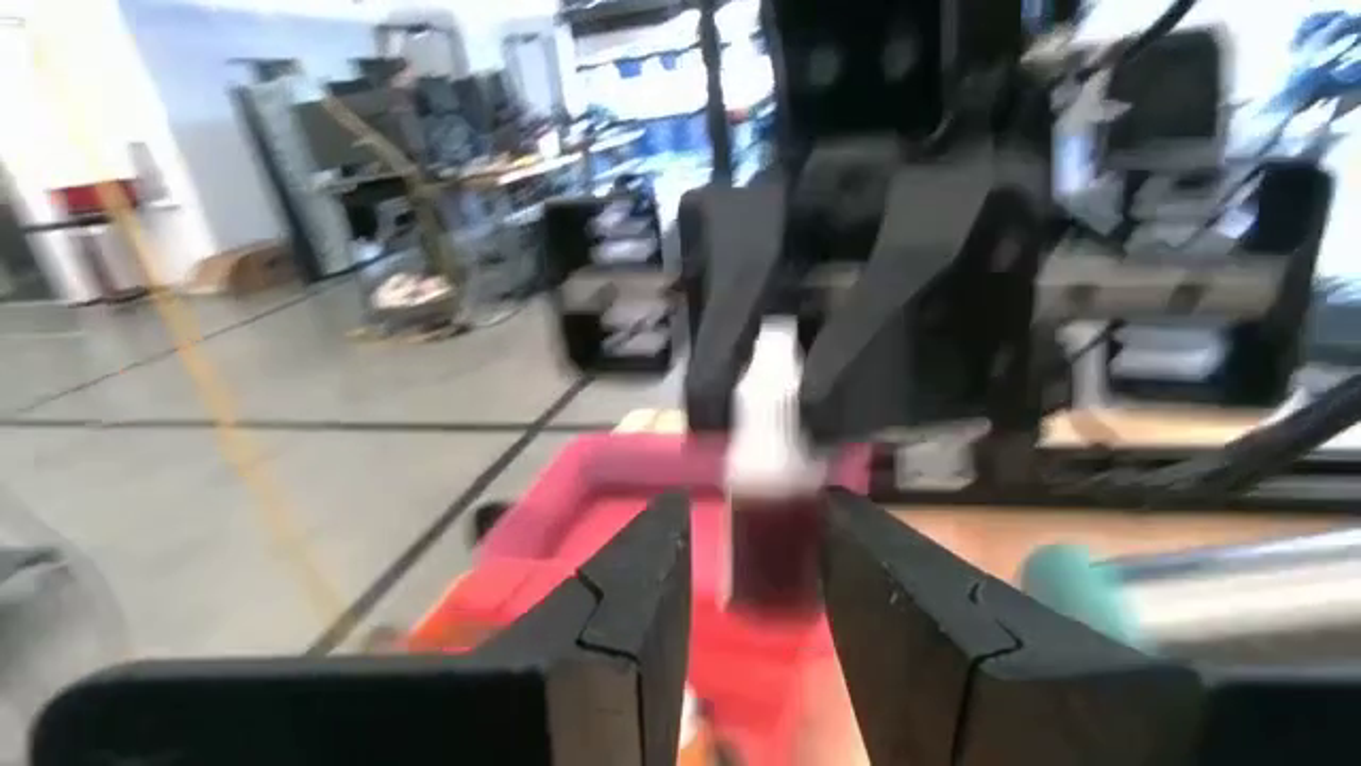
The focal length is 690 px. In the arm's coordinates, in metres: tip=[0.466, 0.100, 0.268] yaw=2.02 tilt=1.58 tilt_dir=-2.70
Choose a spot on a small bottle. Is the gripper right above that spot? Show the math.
Small bottle: at (768, 494)
Spot straight below the gripper: (749, 510)
Gap right in the picture ≈ 0.003 m
Gap up in the picture ≈ 0.000 m
Picture right, in the arm's axes = (cos(yaw), sin(yaw)) = (cos(2.02), sin(2.02)) = (-0.434, 0.901)
Picture up, in the arm's axes = (-sin(yaw), cos(yaw)) = (-0.901, -0.434)
Move = gap right × picture right + gap up × picture up = 0.003 × (-0.434, 0.901) + 0.000 × (-0.901, -0.434) = (-0.001, 0.003) m
Target = tip + move = (0.466, 0.100) + (-0.001, 0.003) = (0.465, 0.103) m
Distance to move = √((-0.001)² + 0.003²) = 0.003 m
Lined up (within 0.02 m)? 0.003 < 0.02, so yes
